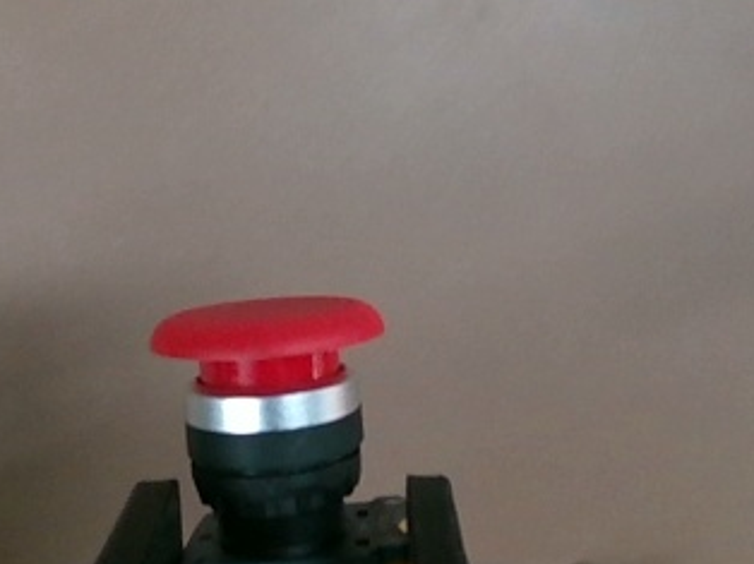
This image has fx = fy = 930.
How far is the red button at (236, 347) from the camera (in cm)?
15.1
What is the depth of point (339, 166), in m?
0.452
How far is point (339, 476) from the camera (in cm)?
14.9
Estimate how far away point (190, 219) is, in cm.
44.4
